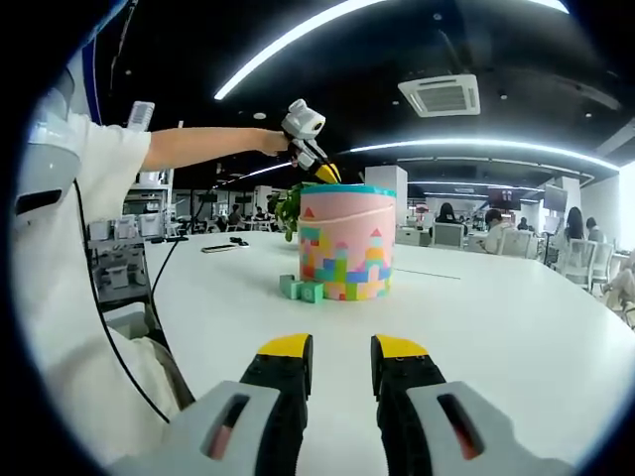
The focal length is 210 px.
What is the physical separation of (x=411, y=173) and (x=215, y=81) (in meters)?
5.23

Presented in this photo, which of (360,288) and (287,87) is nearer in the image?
(360,288)

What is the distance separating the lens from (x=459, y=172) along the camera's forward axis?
15.569 feet

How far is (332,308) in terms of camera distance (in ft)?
1.08

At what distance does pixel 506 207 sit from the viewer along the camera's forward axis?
2346 mm

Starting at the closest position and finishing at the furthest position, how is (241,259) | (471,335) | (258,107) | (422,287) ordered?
1. (471,335)
2. (422,287)
3. (241,259)
4. (258,107)

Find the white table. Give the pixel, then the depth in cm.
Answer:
[496, 316], 25.0 cm

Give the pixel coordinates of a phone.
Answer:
[219, 248]

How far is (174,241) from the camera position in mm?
1097

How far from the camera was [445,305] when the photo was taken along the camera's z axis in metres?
0.32

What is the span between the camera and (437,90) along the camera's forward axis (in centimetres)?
175.1

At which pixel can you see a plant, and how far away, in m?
[289, 207], 0.839 m

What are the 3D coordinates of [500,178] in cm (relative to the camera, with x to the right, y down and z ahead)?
(472.8, -179.7, 426.4)

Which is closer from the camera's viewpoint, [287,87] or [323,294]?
[323,294]

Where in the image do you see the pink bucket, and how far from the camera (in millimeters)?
(345,243), 351 millimeters

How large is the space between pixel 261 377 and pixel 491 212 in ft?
9.51

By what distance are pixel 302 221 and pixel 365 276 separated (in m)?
0.16

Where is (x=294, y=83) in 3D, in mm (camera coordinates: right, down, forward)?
(-527, -2143, 2194)

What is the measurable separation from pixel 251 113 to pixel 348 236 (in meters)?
3.64

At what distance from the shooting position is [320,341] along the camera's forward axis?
231 millimetres

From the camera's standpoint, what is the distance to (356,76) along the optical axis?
2012 millimetres
